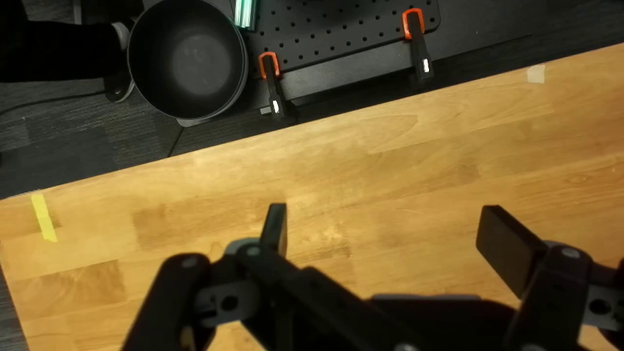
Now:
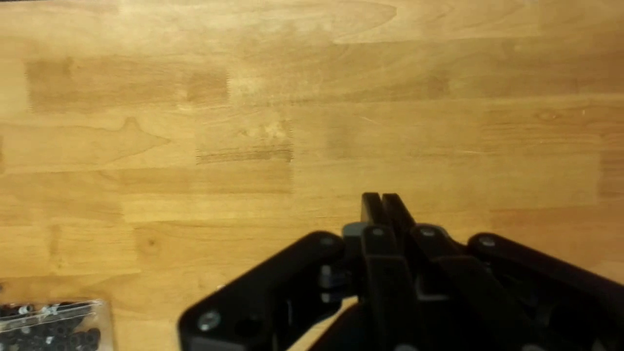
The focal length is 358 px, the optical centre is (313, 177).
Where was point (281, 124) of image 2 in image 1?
[336, 227]
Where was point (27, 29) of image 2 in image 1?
[129, 189]
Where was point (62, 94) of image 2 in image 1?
[161, 233]
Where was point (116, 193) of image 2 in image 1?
hidden
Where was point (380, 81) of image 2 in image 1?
[415, 177]
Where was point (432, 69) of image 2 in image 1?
[459, 159]
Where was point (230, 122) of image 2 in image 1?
[294, 232]
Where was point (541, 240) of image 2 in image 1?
hidden
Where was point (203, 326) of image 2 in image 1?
on the gripper
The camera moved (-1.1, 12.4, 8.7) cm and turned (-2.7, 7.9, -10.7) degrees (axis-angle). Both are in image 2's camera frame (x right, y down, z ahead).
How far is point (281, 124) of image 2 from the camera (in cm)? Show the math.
Same point in image 1: (336, 227)
Lens distortion: small
Without the rotation = (336, 227) rotated by (2.7, -7.9, 10.7) degrees = (279, 209)
Disparity in y = 209 - 124 = 85 px
Pixels from centre = 209 - 177 = 32 px
Depth = (focal length * move down - pixels from centre * move ahead) / disparity = (358 * 12.4 - 32 * 8.7) / 85 = (4439.2 - 278.4) / 85 = 4160.8 / 85 = 49.0 cm
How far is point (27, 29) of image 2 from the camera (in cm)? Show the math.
Same point in image 1: (129, 189)
Lens distortion: small
Without the rotation = (129, 189) rotated by (2.7, -7.9, 10.7) degrees = (64, 130)
Disparity in y = 130 - 29 = 101 px
Pixels from centre = 130 - 177 = -47 px
Depth = (focal length * move down - pixels from centre * move ahead) / disparity = (358 * 12.4 - (-47) * 8.7) / 101 = (4439.2 - (-408.9)) / 101 = 4848.1 / 101 = 48.0 cm
